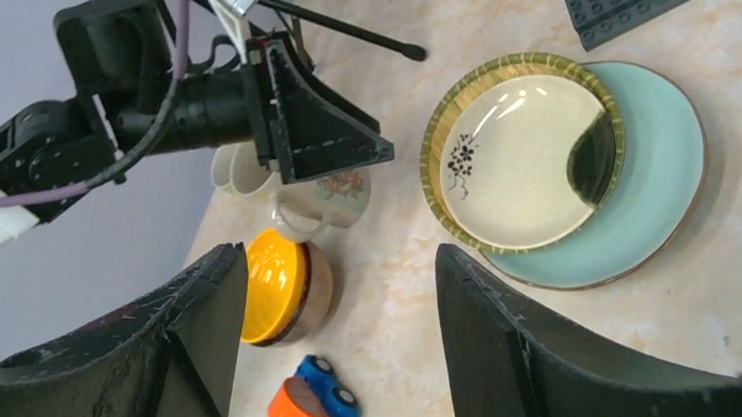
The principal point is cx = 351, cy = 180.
Query: Give the vector from the gripper fingertips to the beige mug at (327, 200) in millimetres, in the camera frame with x right, y up, z backward.
Result: [-23, -2, -433]
